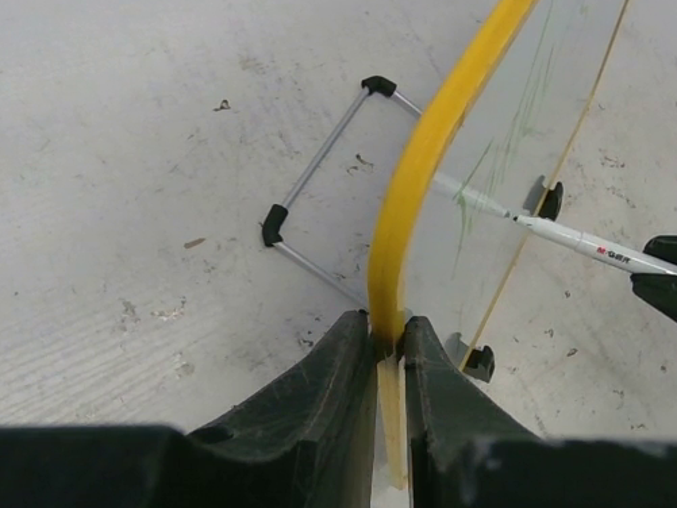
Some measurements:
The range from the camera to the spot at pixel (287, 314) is 14.0 in.
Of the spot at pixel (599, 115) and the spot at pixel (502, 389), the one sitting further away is the spot at pixel (599, 115).
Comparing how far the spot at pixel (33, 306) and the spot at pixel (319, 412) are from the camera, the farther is the spot at pixel (33, 306).
